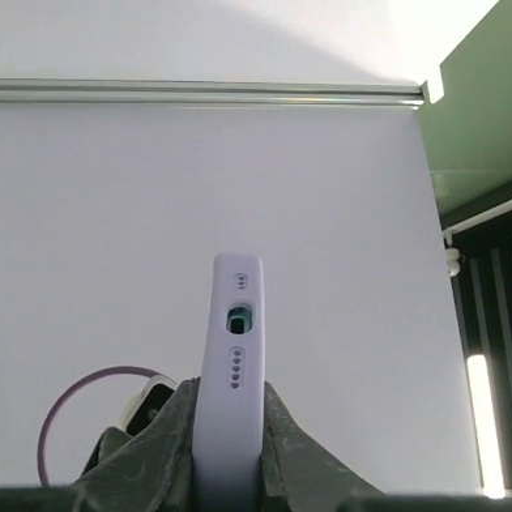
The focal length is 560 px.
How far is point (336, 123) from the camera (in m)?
1.00
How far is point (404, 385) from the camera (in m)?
0.97
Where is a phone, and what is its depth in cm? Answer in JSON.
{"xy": [229, 418], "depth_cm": 10.3}
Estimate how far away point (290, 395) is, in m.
0.92
